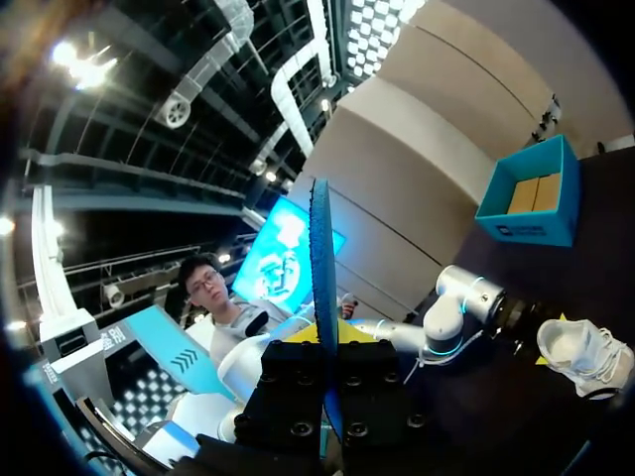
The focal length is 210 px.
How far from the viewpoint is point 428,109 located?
5.340 feet

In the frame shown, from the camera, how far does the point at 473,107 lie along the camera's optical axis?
1416 mm

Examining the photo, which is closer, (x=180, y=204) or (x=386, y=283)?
(x=386, y=283)

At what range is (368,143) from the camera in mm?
1574

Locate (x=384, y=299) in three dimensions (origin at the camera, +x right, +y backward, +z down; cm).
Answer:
(56.2, -210.7, 59.1)

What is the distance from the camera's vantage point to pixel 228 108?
4.72m

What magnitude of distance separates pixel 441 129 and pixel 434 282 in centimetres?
155.1

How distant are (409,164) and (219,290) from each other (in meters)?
1.60

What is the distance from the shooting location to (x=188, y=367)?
1604mm

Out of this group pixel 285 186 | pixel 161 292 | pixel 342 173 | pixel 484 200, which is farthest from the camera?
pixel 285 186

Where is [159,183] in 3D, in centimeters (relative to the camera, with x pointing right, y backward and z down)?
(-492.6, -430.0, -172.4)

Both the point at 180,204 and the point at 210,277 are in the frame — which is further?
the point at 180,204

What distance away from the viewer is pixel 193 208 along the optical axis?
17.466 ft

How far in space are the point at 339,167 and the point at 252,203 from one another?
639.2 cm

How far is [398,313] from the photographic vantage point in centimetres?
212.7

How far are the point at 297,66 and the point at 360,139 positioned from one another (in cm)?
546.9

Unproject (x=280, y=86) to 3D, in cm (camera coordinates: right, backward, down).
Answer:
(-152.1, -482.0, -470.6)

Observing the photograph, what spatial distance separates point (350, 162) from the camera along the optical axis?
67.38 inches

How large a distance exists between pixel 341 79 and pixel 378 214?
21.141 feet

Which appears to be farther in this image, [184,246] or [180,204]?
[184,246]

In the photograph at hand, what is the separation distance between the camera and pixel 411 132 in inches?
59.22

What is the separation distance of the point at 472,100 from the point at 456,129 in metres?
0.40

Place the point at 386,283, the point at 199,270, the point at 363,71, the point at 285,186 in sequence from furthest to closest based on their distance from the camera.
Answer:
1. the point at 285,186
2. the point at 363,71
3. the point at 386,283
4. the point at 199,270
